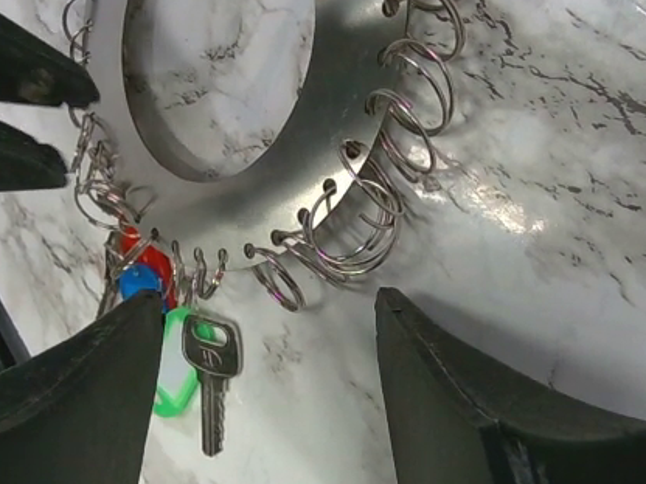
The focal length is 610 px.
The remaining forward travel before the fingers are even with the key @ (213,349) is 2 cm.
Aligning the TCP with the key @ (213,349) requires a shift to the left.
